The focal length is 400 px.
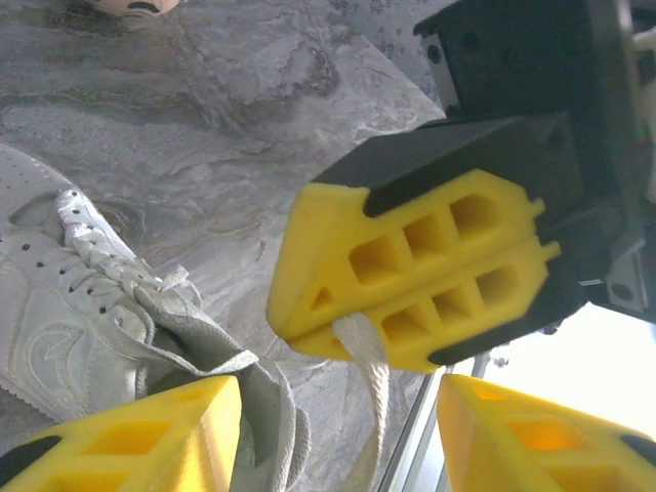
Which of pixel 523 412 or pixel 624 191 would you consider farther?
pixel 624 191

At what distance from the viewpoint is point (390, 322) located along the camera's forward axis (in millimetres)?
103

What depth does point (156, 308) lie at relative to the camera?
19.1cm

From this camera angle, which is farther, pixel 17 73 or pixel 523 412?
pixel 17 73

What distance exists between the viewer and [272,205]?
396mm

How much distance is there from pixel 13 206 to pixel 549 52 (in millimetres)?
256

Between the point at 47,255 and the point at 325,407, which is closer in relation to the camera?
the point at 47,255

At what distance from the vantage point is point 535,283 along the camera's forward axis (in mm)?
96

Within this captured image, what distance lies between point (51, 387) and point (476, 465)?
208mm

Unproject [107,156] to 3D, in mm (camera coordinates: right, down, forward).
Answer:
(-188, -75, 333)

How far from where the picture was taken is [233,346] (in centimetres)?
21.8

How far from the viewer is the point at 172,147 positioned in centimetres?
37.1

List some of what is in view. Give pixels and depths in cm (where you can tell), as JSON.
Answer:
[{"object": "sneaker", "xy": [63, 309], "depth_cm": 20.0}, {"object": "marbled table", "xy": [236, 124], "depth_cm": 42.5}, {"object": "flat white lace", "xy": [362, 353]}]

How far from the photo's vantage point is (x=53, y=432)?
6.7 cm

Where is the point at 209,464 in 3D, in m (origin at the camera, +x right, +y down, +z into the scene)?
(-0.023, 0.040, 0.073)

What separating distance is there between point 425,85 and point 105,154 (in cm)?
56.6

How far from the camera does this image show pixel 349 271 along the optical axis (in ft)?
0.29

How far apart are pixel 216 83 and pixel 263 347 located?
29.6 centimetres
